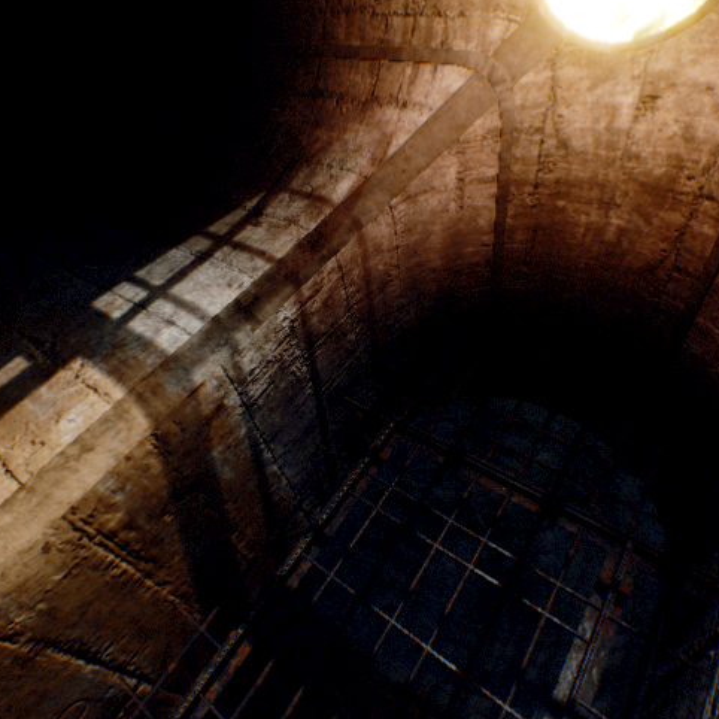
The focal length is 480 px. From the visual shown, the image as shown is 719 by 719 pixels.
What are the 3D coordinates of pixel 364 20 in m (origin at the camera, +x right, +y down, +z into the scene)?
(0.02, -1.44, 1.99)

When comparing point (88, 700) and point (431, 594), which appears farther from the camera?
point (431, 594)

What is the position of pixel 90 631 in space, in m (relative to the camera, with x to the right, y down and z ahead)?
(-0.93, 0.94, 1.65)

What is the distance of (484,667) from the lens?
13.9ft

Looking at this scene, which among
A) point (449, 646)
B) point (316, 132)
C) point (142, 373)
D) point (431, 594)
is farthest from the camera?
point (431, 594)

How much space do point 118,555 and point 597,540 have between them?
71.3 inches

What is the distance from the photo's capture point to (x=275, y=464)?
2.22 metres

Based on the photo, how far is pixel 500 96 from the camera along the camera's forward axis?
182 centimetres

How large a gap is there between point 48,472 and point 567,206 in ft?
7.22

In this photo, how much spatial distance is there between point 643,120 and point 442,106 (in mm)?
727

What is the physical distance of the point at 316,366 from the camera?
2.21 m

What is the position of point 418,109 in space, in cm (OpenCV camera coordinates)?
(24, -103, 195)

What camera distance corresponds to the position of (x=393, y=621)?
1.84m

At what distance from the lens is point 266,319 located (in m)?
1.80

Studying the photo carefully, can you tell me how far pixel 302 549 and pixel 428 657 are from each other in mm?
3543

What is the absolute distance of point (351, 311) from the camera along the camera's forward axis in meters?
2.24

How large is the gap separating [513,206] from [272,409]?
141 cm

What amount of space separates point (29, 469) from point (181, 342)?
0.59 m

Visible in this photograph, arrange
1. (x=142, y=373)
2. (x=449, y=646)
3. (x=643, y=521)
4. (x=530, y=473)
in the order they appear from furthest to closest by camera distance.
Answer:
(x=449, y=646) → (x=530, y=473) → (x=643, y=521) → (x=142, y=373)

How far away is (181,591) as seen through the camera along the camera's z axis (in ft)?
6.52

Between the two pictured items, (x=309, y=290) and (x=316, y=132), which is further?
(x=316, y=132)

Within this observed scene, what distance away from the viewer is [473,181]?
2.08m

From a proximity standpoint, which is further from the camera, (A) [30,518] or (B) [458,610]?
(B) [458,610]
